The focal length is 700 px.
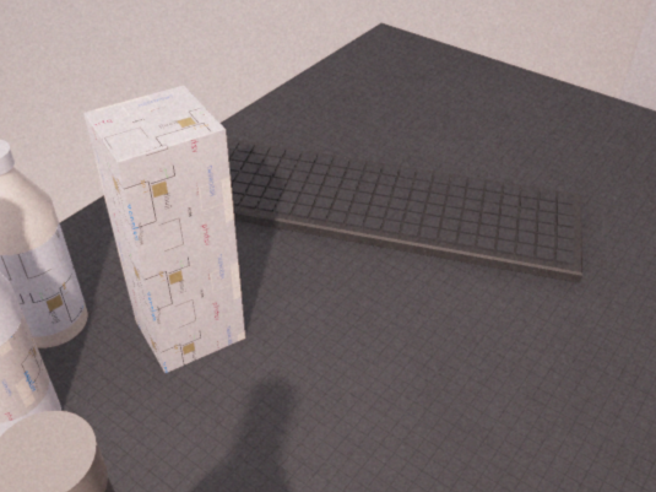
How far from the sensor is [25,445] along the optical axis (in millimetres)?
197

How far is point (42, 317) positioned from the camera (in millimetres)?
584

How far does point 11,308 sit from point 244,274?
25.4 centimetres

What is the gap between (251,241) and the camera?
28.28 inches

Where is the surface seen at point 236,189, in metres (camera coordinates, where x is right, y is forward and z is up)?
(-0.099, 0.754, 0.061)

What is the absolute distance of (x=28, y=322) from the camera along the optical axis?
58.5 centimetres

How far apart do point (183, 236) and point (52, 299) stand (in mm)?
150

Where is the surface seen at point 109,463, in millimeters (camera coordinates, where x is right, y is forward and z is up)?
(-166, 526, -165)

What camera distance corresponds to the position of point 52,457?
0.638ft

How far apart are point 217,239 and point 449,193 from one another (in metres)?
0.315

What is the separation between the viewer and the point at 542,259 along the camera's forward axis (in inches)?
26.91

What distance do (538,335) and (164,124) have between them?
1.229 feet

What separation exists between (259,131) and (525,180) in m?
0.324

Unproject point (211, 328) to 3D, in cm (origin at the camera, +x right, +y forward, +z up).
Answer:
(-9.8, 58.8, -6.9)

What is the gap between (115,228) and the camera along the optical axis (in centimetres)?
54.5

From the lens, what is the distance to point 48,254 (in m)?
0.554

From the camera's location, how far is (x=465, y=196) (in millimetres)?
757
